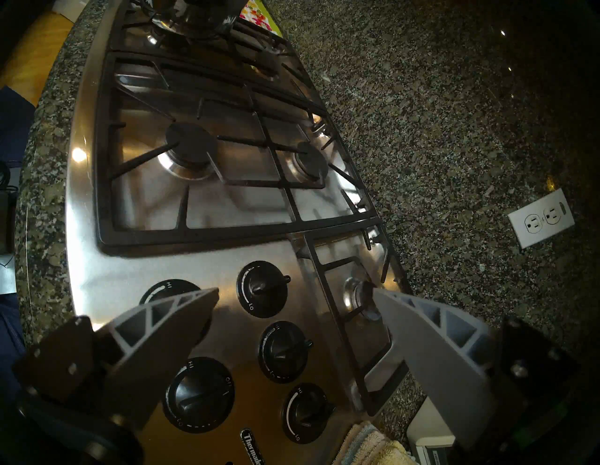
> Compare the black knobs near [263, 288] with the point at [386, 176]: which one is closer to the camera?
the black knobs near [263, 288]
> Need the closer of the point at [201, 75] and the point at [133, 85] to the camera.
the point at [133, 85]
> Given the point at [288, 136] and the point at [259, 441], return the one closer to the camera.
the point at [259, 441]
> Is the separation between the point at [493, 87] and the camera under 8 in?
no
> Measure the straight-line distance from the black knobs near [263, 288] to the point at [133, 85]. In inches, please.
approximately 12.4 in
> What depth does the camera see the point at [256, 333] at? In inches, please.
approximately 9.7 in
